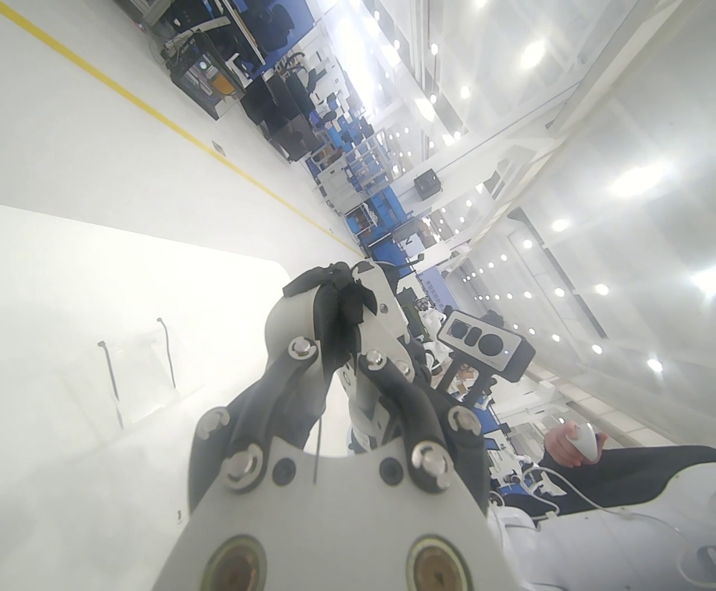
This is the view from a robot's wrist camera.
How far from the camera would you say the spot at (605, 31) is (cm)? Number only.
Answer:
268.8
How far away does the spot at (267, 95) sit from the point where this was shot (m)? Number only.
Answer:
3.662
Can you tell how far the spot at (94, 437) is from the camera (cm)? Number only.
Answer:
24.9
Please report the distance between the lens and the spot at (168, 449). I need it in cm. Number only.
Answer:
29.6
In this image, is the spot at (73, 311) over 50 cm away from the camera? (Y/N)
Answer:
N
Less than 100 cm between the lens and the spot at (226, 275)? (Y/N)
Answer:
Y
